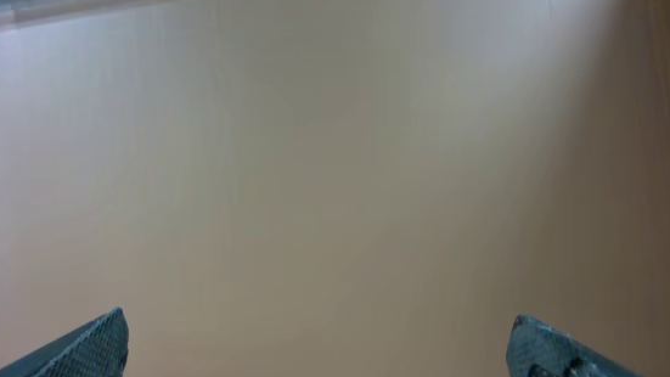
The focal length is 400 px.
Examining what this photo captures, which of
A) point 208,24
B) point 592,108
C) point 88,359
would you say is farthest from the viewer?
point 208,24

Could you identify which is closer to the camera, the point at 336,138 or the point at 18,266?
the point at 336,138

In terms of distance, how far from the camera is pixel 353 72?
645mm

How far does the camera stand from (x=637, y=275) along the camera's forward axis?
0.62 meters

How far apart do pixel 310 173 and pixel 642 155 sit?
0.51 m

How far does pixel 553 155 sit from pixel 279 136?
436 mm

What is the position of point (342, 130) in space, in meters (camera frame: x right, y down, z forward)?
(0.011, -0.094, 0.647)

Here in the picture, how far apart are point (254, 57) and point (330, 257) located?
35.7 centimetres

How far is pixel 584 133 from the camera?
62.0 cm

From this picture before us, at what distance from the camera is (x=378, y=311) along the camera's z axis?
649mm

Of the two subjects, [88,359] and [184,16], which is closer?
[88,359]

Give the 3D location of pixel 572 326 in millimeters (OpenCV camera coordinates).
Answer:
(373, 217, 631)

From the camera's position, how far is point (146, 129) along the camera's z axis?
67.3 centimetres

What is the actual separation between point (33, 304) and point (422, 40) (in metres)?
0.83

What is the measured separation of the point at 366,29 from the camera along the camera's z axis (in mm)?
642

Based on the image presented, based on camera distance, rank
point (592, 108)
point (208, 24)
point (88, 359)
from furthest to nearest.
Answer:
point (208, 24)
point (592, 108)
point (88, 359)

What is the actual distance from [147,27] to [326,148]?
38.1cm

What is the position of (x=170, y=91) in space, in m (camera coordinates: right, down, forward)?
(-0.285, -0.167, 0.670)

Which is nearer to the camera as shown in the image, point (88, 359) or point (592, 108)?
point (88, 359)

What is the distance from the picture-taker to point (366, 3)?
2.105 ft

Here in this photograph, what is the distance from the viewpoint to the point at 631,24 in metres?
0.61

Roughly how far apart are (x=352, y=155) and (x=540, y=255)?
337 mm

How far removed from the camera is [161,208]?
67.3 centimetres
